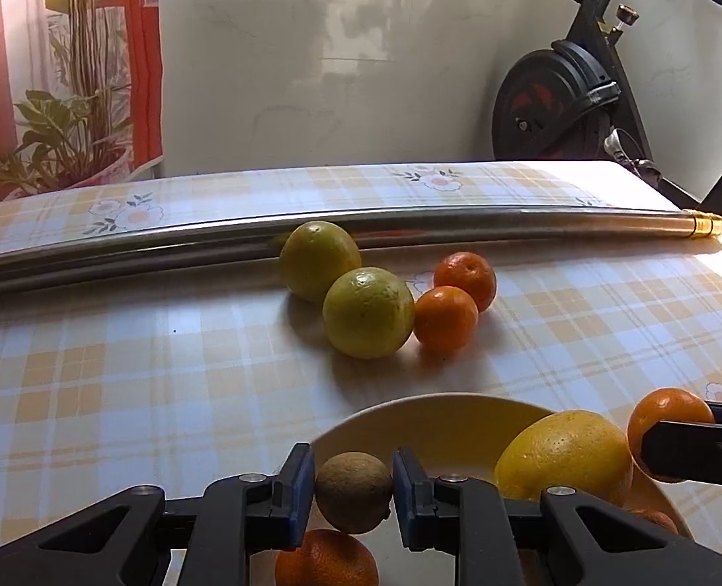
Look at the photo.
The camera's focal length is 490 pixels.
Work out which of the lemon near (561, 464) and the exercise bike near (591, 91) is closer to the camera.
lemon
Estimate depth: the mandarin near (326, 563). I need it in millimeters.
142
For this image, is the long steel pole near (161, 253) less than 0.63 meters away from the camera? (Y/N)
Y
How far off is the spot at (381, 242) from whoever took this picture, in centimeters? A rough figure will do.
34
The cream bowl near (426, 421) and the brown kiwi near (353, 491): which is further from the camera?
cream bowl
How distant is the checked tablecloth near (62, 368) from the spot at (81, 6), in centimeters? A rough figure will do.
85
